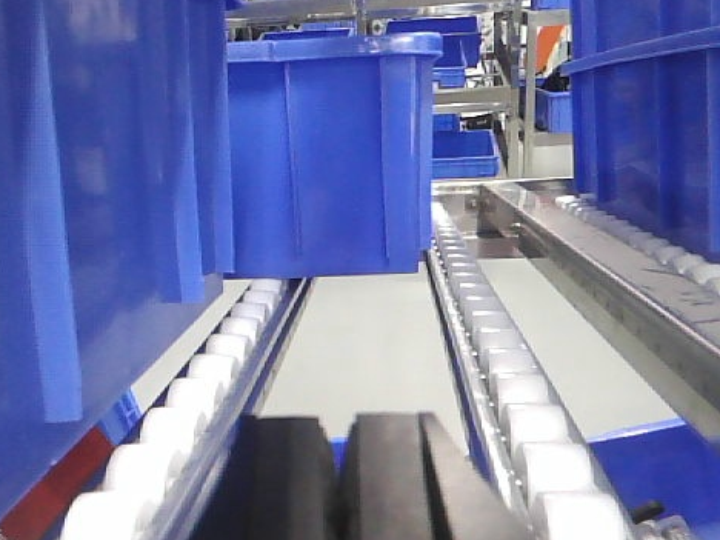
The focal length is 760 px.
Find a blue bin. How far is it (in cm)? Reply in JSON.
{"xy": [333, 116], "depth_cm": 55.0}
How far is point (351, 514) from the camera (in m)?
0.09
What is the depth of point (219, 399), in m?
0.36
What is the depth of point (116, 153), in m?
0.29
